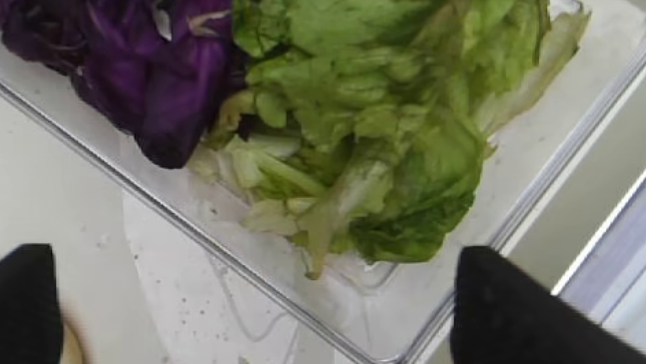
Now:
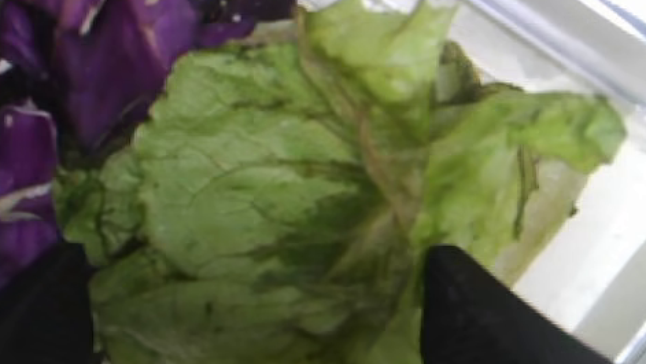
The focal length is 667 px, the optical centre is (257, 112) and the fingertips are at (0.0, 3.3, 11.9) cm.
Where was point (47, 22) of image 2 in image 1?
out of view
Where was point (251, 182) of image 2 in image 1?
[359, 4]
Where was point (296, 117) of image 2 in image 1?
out of view
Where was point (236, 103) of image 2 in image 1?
out of view
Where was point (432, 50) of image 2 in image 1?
out of view
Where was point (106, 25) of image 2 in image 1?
out of view
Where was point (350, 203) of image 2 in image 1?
[424, 10]
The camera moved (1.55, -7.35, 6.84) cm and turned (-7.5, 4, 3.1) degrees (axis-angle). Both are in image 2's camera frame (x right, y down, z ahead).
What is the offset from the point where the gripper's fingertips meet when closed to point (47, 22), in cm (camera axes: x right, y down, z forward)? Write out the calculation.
Match in image 1: out of view, so can't triangulate
Depth ≈ 13.6 cm
Right of the camera = (x - centre x) * depth / focal length = (47 - 257) * 13.6 / 667 = -4.3 cm
Down from the camera = (y - centre y) * depth / focal length = (22 - 112) * 13.6 / 667 = -1.8 cm
Offset = (right, down, depth) - fingertips = (-4.3, -1.8, 13.6) - (0.0, 3.3, 11.9) = (-4.3, -5.1, 1.7) cm
Between the fingers? no
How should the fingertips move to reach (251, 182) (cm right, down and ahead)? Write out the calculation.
Match in image 1: (359, 4)
Lens distortion: small
Without the rotation = (359, 4) rotated by (7.5, -4, -3.1) degrees = (306, -91)
Disparity in y = -91 - 182 = -273 px
Pixels from centre = -91 - 112 = -203 px
Depth = (focal length * move down - pixels from centre * move ahead) / disparity = (667 * (-7.35) - (-203) * 6.84) / (-273) = (-4902.45 - (-1388.52)) / (-273) = -3513.93 / (-273) = 12.9 cm
Right of the camera = (x - centre x) * depth / focal length = (251 - 257) * 12.9 / 667 = -0.1 cm
Down from the camera = (y - centre y) * depth / focal length = (182 - 112) * 12.9 / 667 = 1.4 cm
Offset = (right, down, depth) - fingertips = (-0.1, 1.4, 12.9) - (0.0, 3.3, 11.9) = (-0.1, -1.9, 1.0) cm
Between the fingers? no
